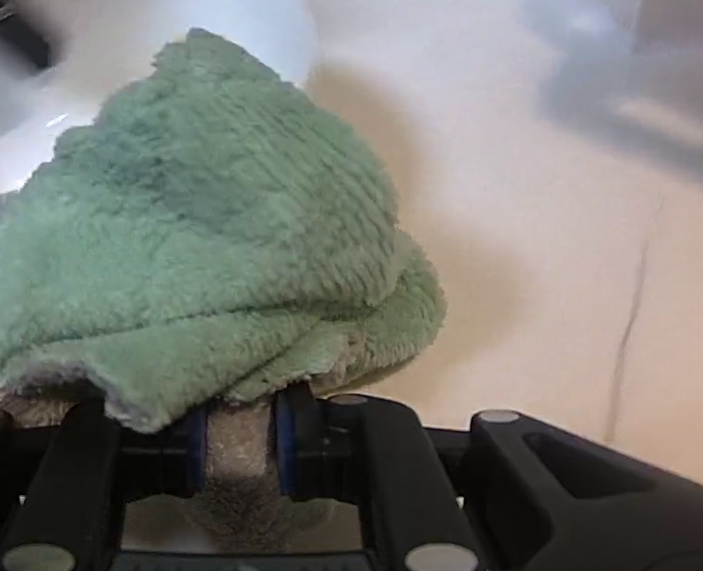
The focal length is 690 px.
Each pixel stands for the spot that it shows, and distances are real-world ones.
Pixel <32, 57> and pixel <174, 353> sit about 16 cm from each other.
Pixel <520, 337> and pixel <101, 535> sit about 15 cm from each other.
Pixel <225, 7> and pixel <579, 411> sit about 16 cm from each other.
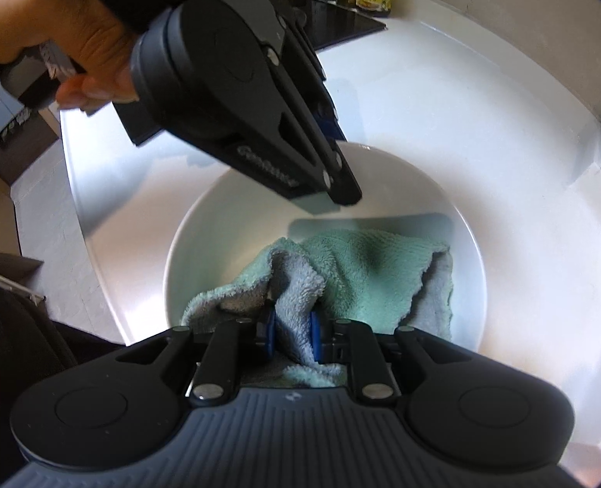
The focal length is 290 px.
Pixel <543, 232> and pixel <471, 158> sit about 10 cm from each other.
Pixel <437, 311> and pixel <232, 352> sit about 11 cm from each other.
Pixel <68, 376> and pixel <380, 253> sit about 14 cm from each other.
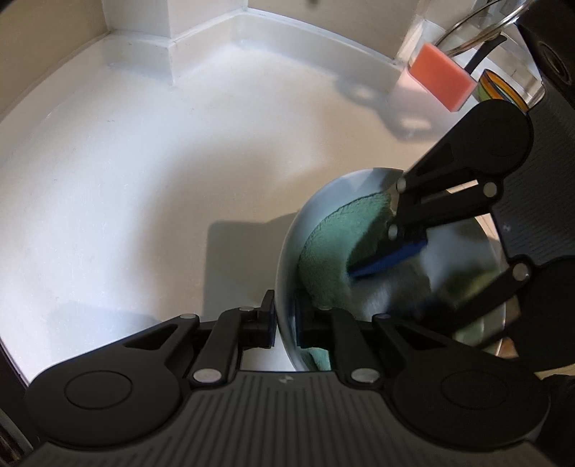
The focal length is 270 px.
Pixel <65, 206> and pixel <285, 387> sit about 27 cm from each other.
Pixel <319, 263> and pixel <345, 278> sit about 2 cm from each other.
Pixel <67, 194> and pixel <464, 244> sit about 35 cm from each other.
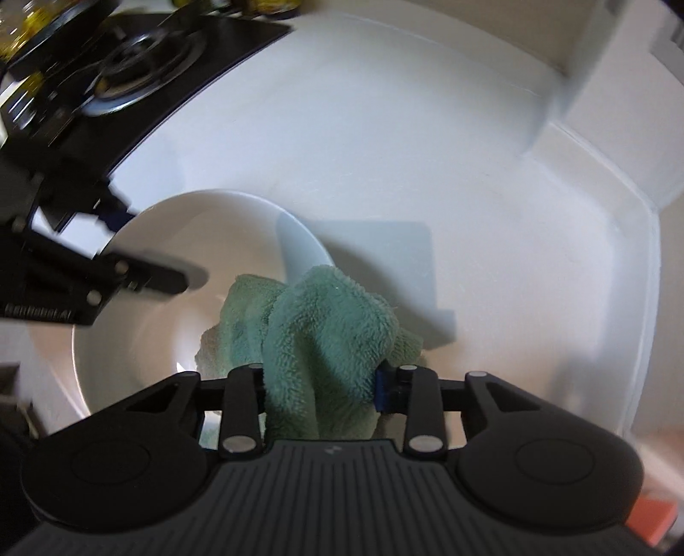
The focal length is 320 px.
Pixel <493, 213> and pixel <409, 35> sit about 31 cm from each other.
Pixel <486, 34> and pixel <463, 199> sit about 27 cm from each other.
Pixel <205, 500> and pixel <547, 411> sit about 8 cm from each other.
